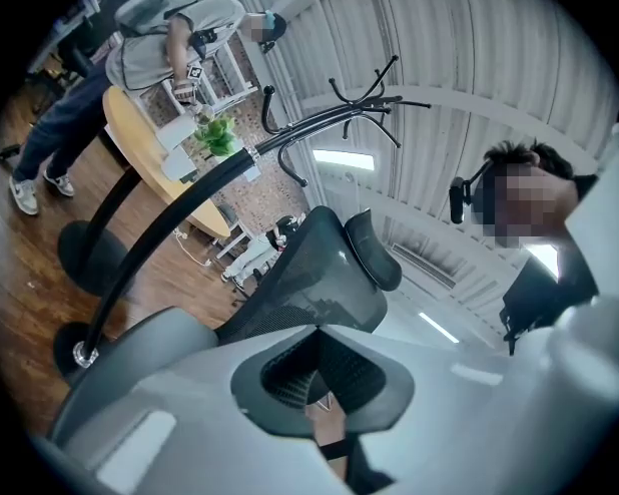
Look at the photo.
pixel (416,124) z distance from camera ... 1.14 meters.
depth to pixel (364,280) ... 0.49 meters.
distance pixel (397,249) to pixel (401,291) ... 1.47 meters.
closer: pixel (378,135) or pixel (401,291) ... Pixel (378,135).
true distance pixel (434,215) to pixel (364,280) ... 2.06 meters.
